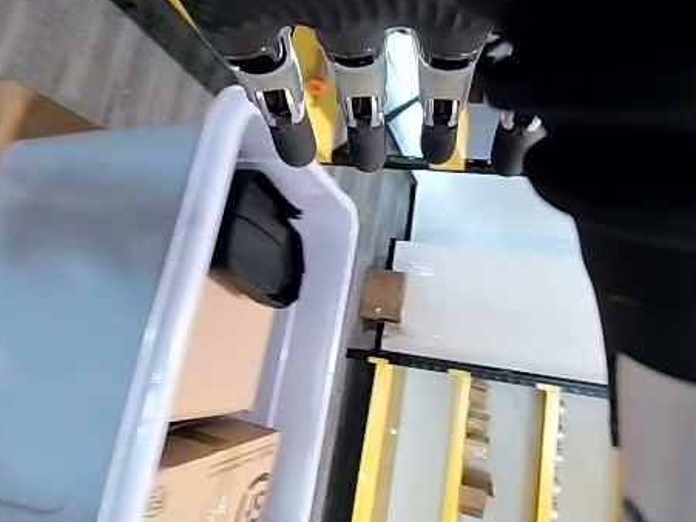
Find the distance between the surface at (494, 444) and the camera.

1657 millimetres.

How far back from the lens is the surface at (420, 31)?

101 millimetres.

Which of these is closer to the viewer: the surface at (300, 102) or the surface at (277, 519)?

The surface at (300, 102).

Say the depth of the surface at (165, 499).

438 millimetres.

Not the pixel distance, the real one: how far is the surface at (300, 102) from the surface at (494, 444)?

1739 millimetres.

